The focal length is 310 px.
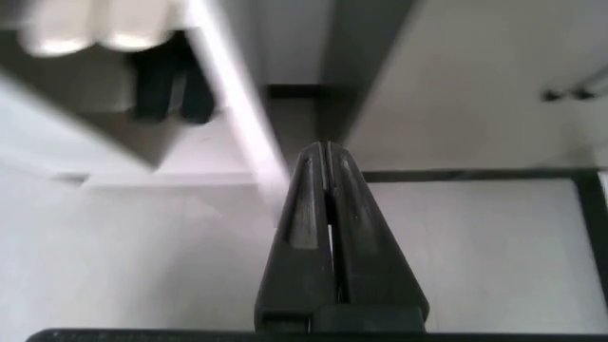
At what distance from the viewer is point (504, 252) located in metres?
0.991

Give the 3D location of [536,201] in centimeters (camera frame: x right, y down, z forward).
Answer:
(78.0, 10.9, 102.4)

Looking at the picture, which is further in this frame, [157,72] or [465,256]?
[465,256]

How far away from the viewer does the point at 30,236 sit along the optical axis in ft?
3.019

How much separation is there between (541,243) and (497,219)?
0.160m

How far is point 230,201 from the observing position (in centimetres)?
96.9

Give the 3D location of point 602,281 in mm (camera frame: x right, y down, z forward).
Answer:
(966, 362, 990)

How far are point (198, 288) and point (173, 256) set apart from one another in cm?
12.1

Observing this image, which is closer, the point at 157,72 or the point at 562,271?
the point at 157,72

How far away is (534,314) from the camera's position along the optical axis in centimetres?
96.5

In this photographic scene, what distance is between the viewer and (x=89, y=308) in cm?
88.8

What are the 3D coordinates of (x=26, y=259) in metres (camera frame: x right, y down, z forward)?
(-0.803, 0.266, 0.905)

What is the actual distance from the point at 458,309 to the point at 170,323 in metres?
0.859

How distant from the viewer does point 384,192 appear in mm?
1007

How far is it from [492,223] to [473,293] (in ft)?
0.754

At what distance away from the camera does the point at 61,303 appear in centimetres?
88.7

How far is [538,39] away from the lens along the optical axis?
33.5 centimetres

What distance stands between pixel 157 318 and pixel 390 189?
805 millimetres

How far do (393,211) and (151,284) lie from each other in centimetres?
76.6

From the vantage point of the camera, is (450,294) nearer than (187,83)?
No

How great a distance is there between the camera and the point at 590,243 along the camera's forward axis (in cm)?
100.9
